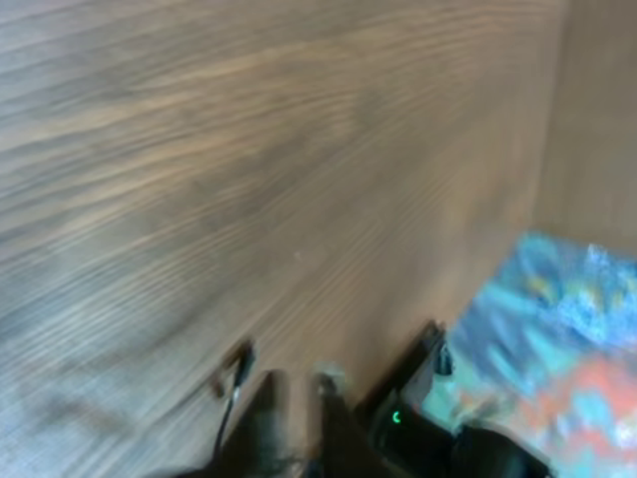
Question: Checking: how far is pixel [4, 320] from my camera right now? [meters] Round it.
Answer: About 0.18 meters from the camera.

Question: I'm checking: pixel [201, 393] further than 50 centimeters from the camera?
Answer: no

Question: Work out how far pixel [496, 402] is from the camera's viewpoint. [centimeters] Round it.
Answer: The depth is 117 centimeters.

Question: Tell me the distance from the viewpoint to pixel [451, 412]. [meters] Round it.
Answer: Around 1.31 meters.

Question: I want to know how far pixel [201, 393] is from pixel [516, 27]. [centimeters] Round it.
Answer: About 54 centimeters.

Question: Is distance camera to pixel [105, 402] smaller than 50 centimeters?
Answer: yes

